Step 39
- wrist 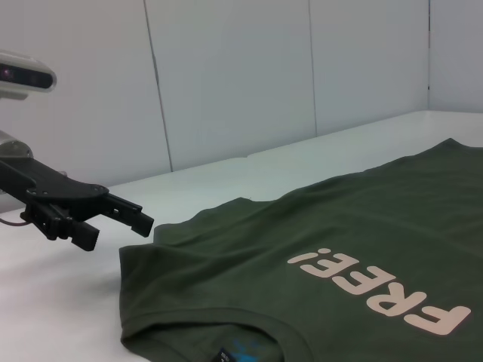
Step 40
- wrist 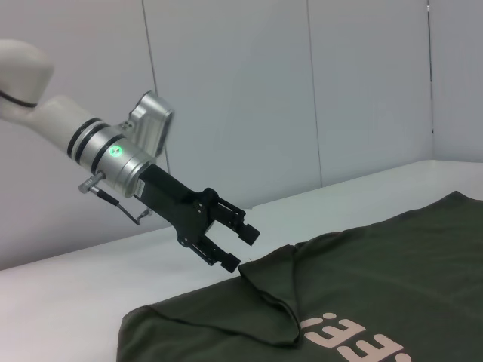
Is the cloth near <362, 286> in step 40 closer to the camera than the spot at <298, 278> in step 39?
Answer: no
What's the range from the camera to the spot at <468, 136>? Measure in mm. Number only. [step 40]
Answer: 1188
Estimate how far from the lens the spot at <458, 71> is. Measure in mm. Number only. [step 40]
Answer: 1176
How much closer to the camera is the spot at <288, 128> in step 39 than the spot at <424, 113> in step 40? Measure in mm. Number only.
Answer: 178
